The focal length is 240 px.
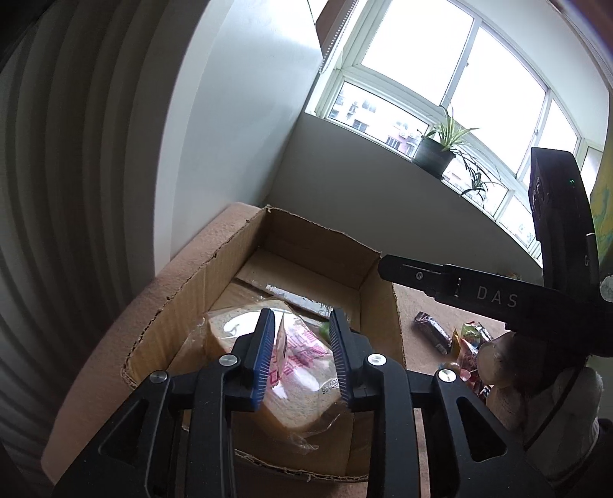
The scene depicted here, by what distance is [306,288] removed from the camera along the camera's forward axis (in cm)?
27.8

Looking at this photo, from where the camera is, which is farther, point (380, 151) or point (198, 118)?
point (380, 151)

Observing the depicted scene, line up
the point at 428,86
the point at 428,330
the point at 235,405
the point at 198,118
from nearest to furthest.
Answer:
the point at 235,405 → the point at 198,118 → the point at 428,330 → the point at 428,86

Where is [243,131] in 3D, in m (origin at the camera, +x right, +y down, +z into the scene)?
(-0.086, -0.182, 0.306)

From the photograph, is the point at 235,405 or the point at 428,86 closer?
the point at 235,405

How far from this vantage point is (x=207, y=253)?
0.890 ft

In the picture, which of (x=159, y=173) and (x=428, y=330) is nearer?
(x=159, y=173)

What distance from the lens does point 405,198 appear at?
2.494ft

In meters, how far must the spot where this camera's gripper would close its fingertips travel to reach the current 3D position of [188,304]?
0.083

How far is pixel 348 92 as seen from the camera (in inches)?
47.33

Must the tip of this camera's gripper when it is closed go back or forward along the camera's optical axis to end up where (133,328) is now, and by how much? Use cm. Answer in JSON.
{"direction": "forward", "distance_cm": 2.4}

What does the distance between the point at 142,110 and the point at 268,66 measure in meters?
0.220

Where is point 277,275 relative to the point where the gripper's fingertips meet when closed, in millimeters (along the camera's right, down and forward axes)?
(-28, -10, 146)

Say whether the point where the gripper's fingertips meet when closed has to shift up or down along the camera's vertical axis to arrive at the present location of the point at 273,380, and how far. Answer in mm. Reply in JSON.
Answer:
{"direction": "down", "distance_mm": 40}

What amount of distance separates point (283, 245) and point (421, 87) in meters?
1.536

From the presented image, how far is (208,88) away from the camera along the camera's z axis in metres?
0.162

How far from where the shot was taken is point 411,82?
1081 mm

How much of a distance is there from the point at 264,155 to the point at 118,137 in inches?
15.55

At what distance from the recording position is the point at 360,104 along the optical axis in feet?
4.058

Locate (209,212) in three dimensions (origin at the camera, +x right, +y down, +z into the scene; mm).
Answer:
(-136, -63, 324)

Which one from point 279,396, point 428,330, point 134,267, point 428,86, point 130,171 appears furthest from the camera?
point 428,86

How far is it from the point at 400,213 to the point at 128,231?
0.813 meters

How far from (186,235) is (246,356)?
0.767ft

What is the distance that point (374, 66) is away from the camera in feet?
3.500

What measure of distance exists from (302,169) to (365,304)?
60.1cm

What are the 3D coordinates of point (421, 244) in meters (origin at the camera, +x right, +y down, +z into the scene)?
(0.467, -0.039, 0.837)

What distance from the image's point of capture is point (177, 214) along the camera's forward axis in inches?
8.85
